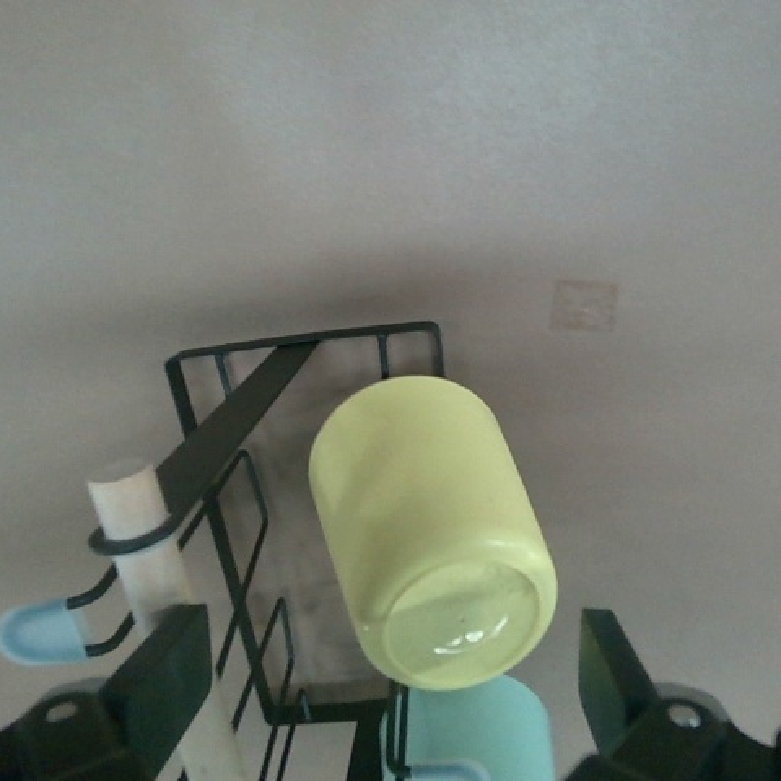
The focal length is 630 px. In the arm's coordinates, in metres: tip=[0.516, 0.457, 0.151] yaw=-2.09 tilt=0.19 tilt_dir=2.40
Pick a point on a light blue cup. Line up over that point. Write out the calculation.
Light blue cup: pixel (471, 734)
Spot straight below the gripper: (403, 602)
Error right in the picture ≈ 0.020 m
Error up in the picture ≈ -0.091 m
Picture right, in the arm's axes = (cos(yaw), sin(yaw)) = (cos(-2.09), sin(-2.09)) = (-0.496, -0.868)
Picture up, in the arm's axes = (-sin(yaw), cos(yaw)) = (0.868, -0.496)
Move = error right * picture right + error up * picture up = 0.020 * (-0.496, -0.868) + (-0.091) * (0.868, -0.496) = (-0.089, 0.028) m
Target = tip + move = (0.516, 0.457) + (-0.089, 0.028) = (0.427, 0.485) m
Length of the move = sqrt((-0.089)^2 + 0.028^2) = 0.093 m
Lined up to begin with (within 0.02 m)? 0.093 >= 0.02, so no
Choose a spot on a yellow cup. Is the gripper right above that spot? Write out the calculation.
Yellow cup: pixel (430, 527)
Spot straight below the gripper: (403, 602)
Error right in the picture ≈ 0.007 m
Error up in the picture ≈ 0.018 m
Picture right, in the arm's axes = (cos(yaw), sin(yaw)) = (cos(-2.09), sin(-2.09)) = (-0.496, -0.868)
Picture up, in the arm's axes = (-sin(yaw), cos(yaw)) = (0.868, -0.496)
Move = error right * picture right + error up * picture up = 0.007 * (-0.496, -0.868) + 0.018 * (0.868, -0.496) = (0.012, -0.015) m
Target = tip + move = (0.516, 0.457) + (0.012, -0.015) = (0.528, 0.442) m
Length of the move = sqrt(0.012^2 + (-0.015)^2) = 0.019 m
Lined up (within 0.02 m)? 0.019 < 0.02, so yes
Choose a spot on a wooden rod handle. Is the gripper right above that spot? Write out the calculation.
Wooden rod handle: pixel (155, 580)
Spot straight below the gripper: (403, 602)
Error right in the picture ≈ -0.052 m
Error up in the picture ≈ 0.024 m
Picture right, in the arm's axes = (cos(yaw), sin(yaw)) = (cos(-2.09), sin(-2.09)) = (-0.496, -0.868)
Picture up, in the arm's axes = (-sin(yaw), cos(yaw)) = (0.868, -0.496)
Move = error right * picture right + error up * picture up = -0.052 * (-0.496, -0.868) + 0.024 * (0.868, -0.496) = (0.047, 0.033) m
Target = tip + move = (0.516, 0.457) + (0.047, 0.033) = (0.563, 0.490) m
Length of the move = sqrt(0.047^2 + 0.033^2) = 0.057 m
Lined up (within 0.02 m)? 0.057 >= 0.02, so no
